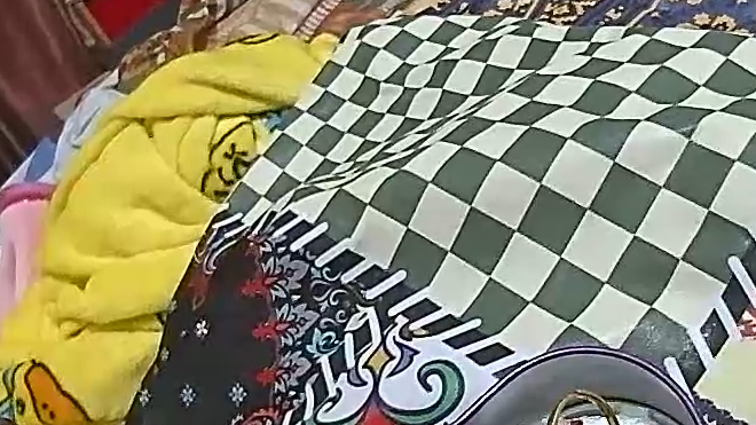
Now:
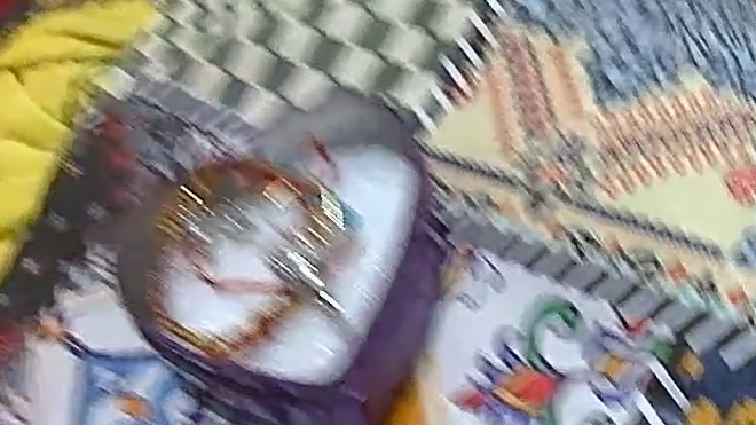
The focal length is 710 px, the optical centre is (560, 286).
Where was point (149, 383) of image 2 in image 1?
out of view
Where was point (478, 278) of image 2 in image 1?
out of view
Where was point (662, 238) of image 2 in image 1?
out of view
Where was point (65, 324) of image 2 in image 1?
out of view
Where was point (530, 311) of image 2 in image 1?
out of view
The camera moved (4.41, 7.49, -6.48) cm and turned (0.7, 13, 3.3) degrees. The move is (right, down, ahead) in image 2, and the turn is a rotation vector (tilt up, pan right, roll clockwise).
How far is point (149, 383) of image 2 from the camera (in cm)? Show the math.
Match in image 1: out of view, so can't triangulate
Estimated depth ~ 19.1 cm
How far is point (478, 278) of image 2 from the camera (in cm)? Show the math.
Match in image 1: out of view, so can't triangulate
Estimated depth ~ 20.8 cm
